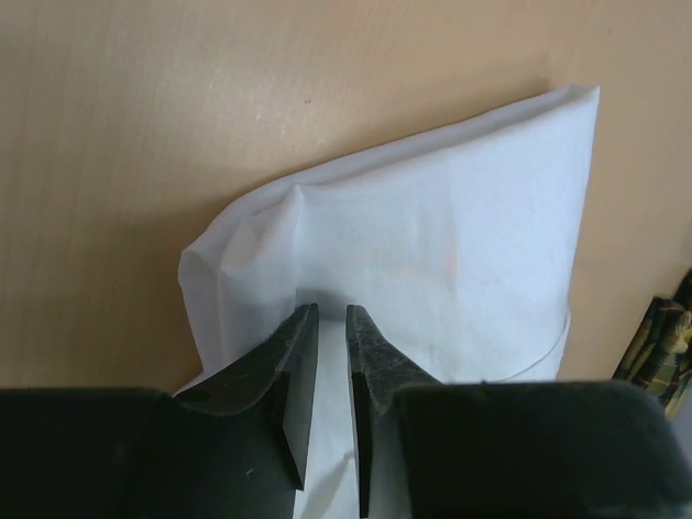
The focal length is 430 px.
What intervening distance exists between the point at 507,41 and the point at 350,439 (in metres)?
0.169

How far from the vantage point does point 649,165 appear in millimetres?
297

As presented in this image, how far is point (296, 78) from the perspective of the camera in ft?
0.386

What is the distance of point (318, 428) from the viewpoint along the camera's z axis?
0.546ft

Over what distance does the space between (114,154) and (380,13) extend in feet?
0.274

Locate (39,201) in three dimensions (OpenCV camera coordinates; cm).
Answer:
(-6.6, -1.2, 9.2)

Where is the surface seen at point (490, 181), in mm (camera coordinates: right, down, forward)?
(56, -30, 167)

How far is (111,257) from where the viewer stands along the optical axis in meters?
0.105

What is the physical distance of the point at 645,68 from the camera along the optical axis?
24.0cm

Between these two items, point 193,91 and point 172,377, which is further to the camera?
point 172,377

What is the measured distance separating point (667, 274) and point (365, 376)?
47.8 centimetres

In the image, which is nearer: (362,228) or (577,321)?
(362,228)

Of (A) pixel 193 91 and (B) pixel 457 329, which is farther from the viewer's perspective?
(B) pixel 457 329

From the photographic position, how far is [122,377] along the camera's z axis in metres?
0.119

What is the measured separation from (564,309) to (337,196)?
0.160m

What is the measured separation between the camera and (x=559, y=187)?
0.187 metres

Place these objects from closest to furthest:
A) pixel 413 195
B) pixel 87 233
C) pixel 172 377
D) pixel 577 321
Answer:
pixel 87 233 < pixel 172 377 < pixel 413 195 < pixel 577 321

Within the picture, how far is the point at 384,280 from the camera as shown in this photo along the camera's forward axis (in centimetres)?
15.8

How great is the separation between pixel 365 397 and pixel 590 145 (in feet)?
0.574

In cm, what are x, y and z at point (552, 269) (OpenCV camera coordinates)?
(10.0, 0.5, 20.7)

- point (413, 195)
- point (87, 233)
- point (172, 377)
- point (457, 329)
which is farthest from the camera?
point (457, 329)

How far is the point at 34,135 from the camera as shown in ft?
0.287

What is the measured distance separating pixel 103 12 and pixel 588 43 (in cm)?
20.0
